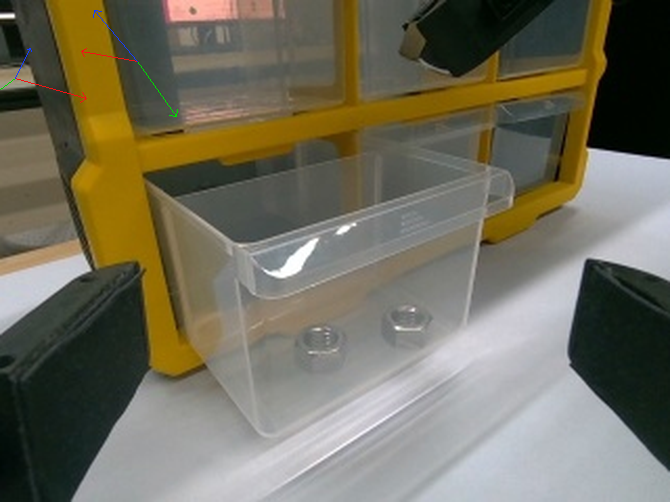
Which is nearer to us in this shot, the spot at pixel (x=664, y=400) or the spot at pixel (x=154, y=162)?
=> the spot at pixel (x=664, y=400)
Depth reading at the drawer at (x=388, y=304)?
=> 185 millimeters
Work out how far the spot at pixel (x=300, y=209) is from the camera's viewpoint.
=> 241 millimeters
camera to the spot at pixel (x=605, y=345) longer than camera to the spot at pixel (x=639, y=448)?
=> no
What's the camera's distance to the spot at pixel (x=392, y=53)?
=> 255 millimeters
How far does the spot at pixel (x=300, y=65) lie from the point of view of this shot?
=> 221 millimeters
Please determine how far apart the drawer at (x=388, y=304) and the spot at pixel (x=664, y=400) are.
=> 121 millimeters
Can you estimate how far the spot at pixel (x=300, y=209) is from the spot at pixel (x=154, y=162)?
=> 83 millimeters
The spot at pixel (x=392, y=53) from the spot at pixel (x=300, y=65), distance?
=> 63 millimeters
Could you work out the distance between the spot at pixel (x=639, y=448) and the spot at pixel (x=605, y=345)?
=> 147 millimeters
